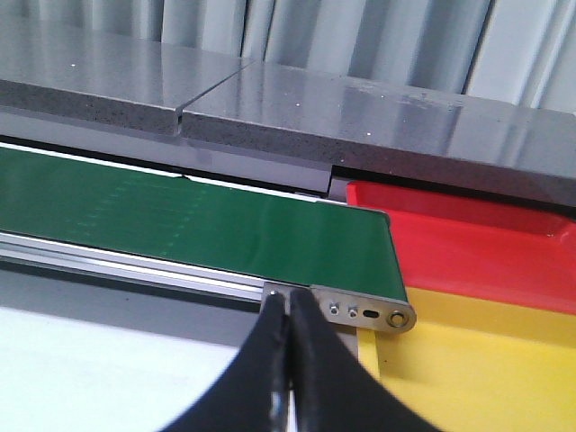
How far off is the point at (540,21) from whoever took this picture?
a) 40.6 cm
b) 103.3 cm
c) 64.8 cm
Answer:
b) 103.3 cm
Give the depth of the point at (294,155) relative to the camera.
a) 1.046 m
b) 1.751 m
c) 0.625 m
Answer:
c) 0.625 m
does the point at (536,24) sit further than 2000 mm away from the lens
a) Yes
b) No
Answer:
b) No
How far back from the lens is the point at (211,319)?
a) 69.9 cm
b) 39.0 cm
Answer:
b) 39.0 cm
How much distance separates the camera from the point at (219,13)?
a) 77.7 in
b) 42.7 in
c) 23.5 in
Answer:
b) 42.7 in
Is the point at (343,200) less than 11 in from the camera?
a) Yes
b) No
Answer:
b) No
